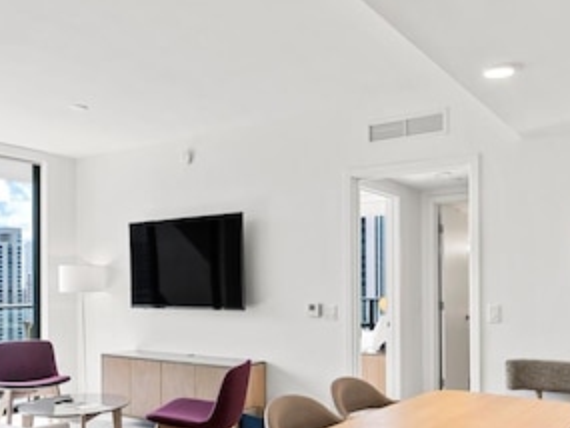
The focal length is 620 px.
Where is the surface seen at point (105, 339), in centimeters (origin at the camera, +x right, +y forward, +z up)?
(-188, 639, -132)

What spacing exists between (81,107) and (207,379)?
92.2 inches

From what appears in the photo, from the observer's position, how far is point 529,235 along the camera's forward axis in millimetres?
4105

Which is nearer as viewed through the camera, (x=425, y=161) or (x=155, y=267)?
(x=425, y=161)

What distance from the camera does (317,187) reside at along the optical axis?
16.5 ft

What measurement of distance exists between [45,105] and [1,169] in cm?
179

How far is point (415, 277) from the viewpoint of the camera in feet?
19.9

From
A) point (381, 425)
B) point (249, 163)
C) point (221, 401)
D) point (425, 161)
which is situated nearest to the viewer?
point (381, 425)

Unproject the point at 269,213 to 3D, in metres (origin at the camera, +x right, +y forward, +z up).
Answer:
(-0.13, 5.28, -0.01)

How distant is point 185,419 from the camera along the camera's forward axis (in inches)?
145

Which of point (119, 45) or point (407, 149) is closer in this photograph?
point (119, 45)

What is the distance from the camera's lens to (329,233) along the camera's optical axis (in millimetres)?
4940

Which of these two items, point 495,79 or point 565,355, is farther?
point 565,355

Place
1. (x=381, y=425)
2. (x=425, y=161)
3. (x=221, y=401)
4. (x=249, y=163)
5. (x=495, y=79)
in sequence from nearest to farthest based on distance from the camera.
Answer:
1. (x=381, y=425)
2. (x=495, y=79)
3. (x=221, y=401)
4. (x=425, y=161)
5. (x=249, y=163)

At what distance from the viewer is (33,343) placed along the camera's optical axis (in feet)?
18.1

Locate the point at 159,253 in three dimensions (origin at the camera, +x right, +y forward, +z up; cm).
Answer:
(-118, 585, -39)

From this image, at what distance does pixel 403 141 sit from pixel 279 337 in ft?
6.15

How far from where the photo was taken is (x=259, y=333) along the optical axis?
522 centimetres

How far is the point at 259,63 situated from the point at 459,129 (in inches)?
58.9

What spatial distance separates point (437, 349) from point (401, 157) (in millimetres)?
2429

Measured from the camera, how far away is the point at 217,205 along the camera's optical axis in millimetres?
5593

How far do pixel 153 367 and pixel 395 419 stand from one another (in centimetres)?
321

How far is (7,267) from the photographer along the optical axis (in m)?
6.29
